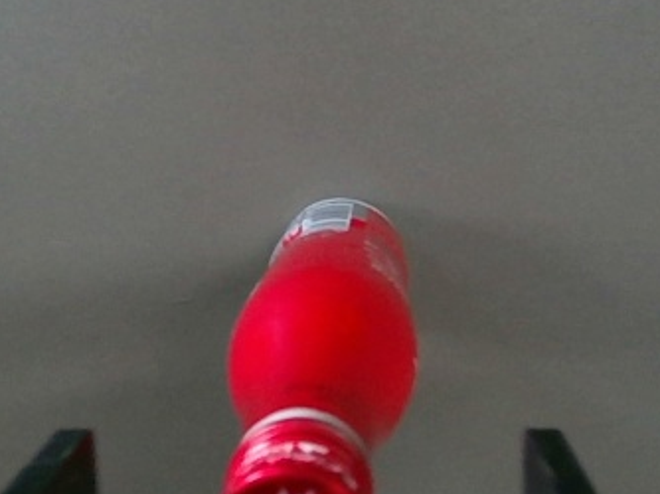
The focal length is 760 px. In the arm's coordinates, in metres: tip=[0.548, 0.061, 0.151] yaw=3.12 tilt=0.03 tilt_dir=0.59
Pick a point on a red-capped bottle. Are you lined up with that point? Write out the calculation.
Red-capped bottle: at (317, 382)
Where the gripper would land: (301, 446)
Offset right in the image ≈ 0.004 m
Offset up in the image ≈ 0.012 m
Image right, in the arm's axes = (cos(yaw), sin(yaw)) = (cos(3.12), sin(3.12)) = (-1.000, 0.022)
Image up, in the arm's axes = (-sin(yaw), cos(yaw)) = (-0.022, -1.000)
Move = offset right * image right + offset up * image up = 0.004 * (-1.000, 0.022) + 0.012 * (-0.022, -1.000) = (-0.004, -0.012) m
Target = tip + move = (0.548, 0.061) + (-0.004, -0.012) = (0.544, 0.049) m
Length of the move = sqrt((-0.004)^2 + (-0.012)^2) = 0.013 m
Lined up (within 0.02 m)? 0.013 < 0.02, so yes
